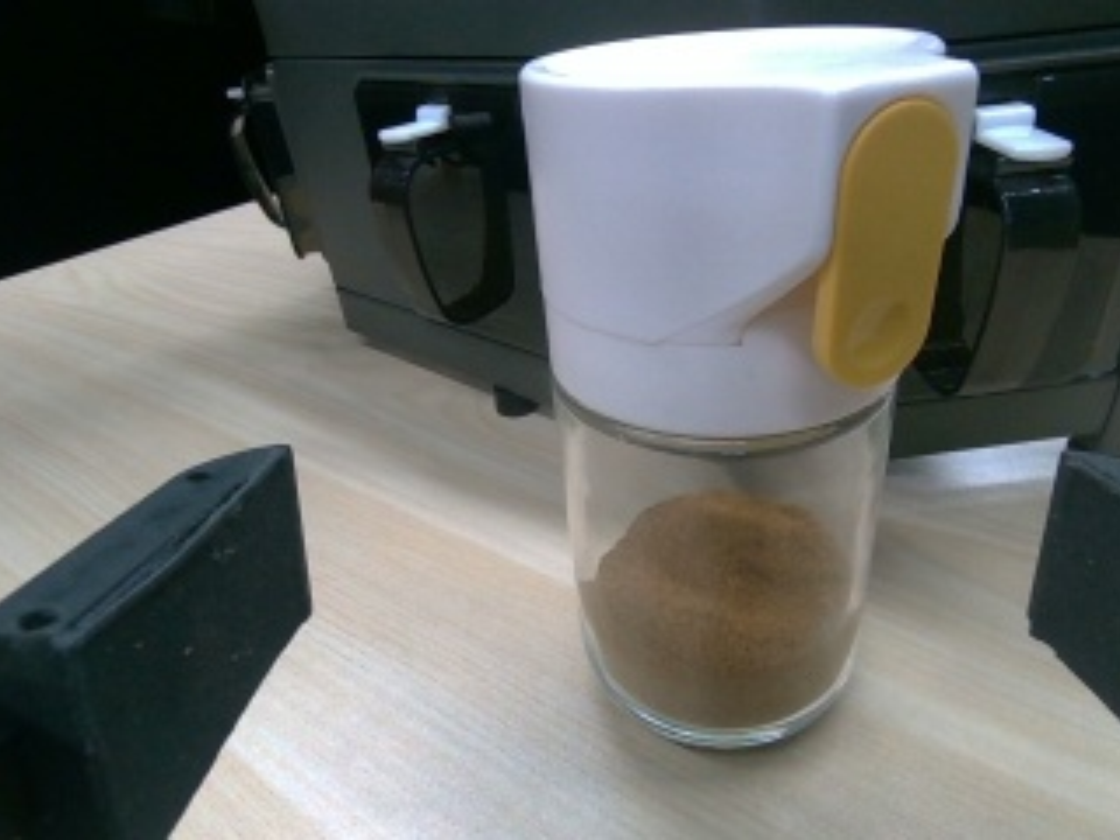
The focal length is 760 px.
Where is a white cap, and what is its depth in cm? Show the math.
Location: (722, 323)
Opposite edges: (537, 232), (946, 232)
Size in the image = 946 - 537 = 409 px
Real size ≈ 5.8 cm
Depth = focal length × real size / size in the image = 760 × 5.8 / 409 = 10.8 cm
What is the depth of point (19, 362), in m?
0.35
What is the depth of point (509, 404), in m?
0.28
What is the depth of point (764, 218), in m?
0.09
